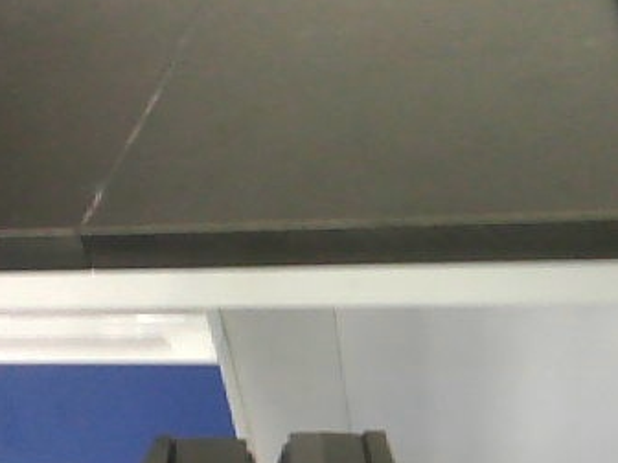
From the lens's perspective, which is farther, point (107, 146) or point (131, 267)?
point (107, 146)

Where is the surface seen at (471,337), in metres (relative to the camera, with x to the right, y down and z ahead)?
(0.169, 0.110, 0.950)

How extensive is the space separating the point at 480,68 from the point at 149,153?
181 millimetres

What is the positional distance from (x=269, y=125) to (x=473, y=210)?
0.130m

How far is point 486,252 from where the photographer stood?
0.385 m

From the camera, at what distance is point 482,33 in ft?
1.738

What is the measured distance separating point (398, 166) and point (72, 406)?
24.6 centimetres

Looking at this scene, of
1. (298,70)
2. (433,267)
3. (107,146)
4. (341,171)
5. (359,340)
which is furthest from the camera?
(359,340)

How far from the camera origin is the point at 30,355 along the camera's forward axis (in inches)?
19.76

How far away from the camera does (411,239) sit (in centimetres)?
38.8

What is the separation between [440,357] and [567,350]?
0.127 metres

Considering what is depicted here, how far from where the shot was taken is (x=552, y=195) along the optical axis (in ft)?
1.273

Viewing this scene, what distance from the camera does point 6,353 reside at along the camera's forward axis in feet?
1.653

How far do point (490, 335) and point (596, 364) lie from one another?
0.380 ft

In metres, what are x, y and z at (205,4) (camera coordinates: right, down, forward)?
(-0.072, -0.157, 0.634)

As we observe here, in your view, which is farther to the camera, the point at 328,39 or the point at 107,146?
the point at 328,39

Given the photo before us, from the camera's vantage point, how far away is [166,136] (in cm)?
47.3

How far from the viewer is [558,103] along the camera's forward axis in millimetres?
448

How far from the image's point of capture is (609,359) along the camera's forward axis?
0.940 m

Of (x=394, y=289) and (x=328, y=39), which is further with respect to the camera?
(x=328, y=39)

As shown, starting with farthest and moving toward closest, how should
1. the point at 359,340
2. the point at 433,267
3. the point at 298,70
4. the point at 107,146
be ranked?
the point at 359,340
the point at 298,70
the point at 107,146
the point at 433,267

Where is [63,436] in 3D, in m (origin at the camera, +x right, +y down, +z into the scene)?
(-0.149, 0.125, 0.543)

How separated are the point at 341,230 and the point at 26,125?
0.216 metres
